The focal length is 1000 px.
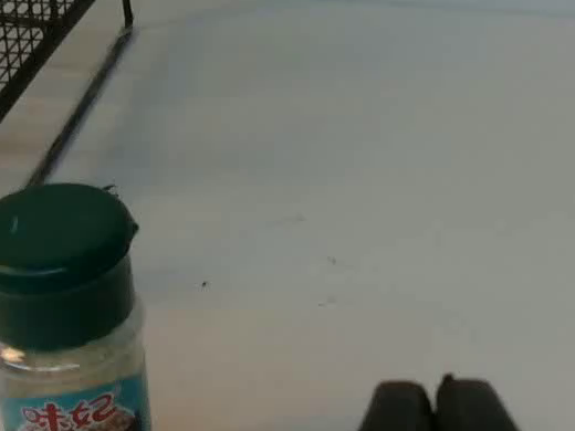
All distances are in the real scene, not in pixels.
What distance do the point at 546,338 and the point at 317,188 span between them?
0.126 metres

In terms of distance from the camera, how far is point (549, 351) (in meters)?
0.349

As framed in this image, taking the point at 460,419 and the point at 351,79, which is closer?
the point at 460,419

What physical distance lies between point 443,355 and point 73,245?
0.529 feet

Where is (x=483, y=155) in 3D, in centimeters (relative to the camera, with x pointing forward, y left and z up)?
(45.3, -9.0, 2.8)

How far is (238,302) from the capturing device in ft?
1.229

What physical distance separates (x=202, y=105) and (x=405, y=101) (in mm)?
99

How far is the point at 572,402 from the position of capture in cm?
32.8

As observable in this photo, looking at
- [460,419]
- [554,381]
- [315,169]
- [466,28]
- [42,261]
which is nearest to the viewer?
[460,419]

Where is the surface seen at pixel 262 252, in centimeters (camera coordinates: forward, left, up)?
(39.8, 1.0, -1.5)

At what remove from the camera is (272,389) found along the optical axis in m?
0.338

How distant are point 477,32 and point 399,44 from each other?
47mm

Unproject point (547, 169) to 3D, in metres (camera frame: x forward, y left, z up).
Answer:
(0.442, -0.117, 0.021)

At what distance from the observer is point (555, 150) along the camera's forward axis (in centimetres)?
45.6

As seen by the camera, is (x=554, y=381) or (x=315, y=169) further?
(x=315, y=169)

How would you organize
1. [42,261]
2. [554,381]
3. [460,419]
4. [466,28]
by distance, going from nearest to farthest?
[460,419], [42,261], [554,381], [466,28]

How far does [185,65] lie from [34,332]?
0.306 meters

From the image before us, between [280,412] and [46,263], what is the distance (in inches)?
4.98

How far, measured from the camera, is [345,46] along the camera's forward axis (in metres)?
0.541

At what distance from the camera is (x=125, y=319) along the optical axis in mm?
248

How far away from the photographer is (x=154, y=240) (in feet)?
1.333

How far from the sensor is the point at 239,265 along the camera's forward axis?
1.285 feet
